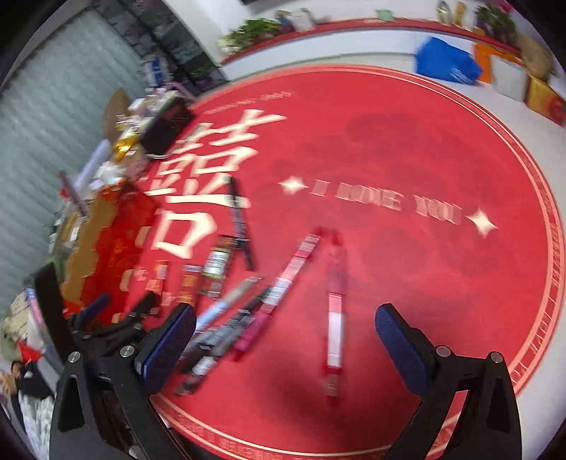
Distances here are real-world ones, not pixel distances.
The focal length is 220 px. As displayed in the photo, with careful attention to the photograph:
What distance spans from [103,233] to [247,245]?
235mm

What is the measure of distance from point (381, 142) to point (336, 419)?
10.49 inches

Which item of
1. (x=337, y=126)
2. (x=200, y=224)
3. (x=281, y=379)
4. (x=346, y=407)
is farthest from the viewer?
(x=200, y=224)

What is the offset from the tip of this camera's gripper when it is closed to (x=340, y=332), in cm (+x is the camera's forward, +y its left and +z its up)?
(2.1, -4.0, -3.1)

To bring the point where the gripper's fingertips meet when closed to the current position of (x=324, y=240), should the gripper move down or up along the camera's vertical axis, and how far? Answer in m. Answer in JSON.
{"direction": "up", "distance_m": 0.038}

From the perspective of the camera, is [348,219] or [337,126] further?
[337,126]

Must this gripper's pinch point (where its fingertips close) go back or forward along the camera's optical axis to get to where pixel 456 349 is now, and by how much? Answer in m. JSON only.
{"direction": "back", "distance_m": 0.023}

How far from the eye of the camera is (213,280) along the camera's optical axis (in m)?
0.207

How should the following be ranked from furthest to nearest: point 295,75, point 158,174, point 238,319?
point 158,174 → point 295,75 → point 238,319

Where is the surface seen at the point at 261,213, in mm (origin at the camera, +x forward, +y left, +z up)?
(230, 25, 30)

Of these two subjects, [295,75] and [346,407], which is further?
[295,75]

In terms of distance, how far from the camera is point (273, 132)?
0.289 meters

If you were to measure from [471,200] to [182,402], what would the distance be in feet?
1.162

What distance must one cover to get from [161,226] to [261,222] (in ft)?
0.641

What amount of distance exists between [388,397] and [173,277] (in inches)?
10.40

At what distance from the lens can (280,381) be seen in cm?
15.0

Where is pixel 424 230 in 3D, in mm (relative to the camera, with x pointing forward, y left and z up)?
(153, -114, 10)

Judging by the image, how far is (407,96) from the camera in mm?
220

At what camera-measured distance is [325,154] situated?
0.750ft

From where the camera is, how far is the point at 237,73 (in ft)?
4.970

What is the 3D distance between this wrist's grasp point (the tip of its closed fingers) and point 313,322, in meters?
0.047

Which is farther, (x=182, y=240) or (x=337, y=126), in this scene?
(x=182, y=240)

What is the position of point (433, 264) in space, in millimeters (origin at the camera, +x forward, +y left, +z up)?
(140, -115, -17)

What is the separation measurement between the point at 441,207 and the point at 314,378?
176 mm

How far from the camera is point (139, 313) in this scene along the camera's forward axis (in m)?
0.172

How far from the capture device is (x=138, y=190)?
0.291 metres

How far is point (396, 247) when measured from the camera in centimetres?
15.9
